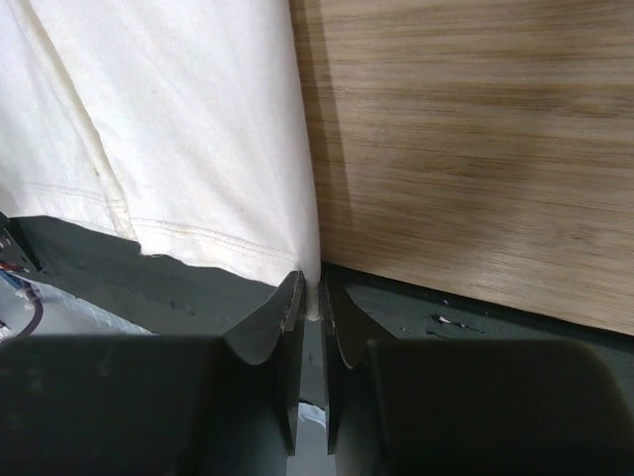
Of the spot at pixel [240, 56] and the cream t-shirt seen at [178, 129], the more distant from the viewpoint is the cream t-shirt seen at [178, 129].
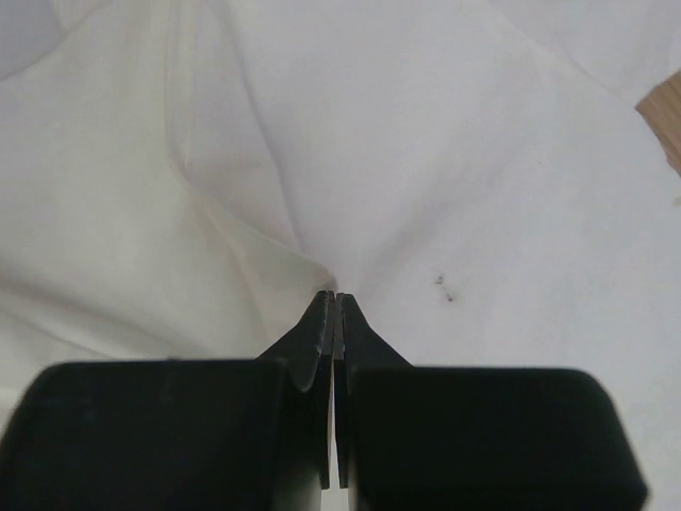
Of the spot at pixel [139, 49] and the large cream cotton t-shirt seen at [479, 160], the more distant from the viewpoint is the large cream cotton t-shirt seen at [479, 160].
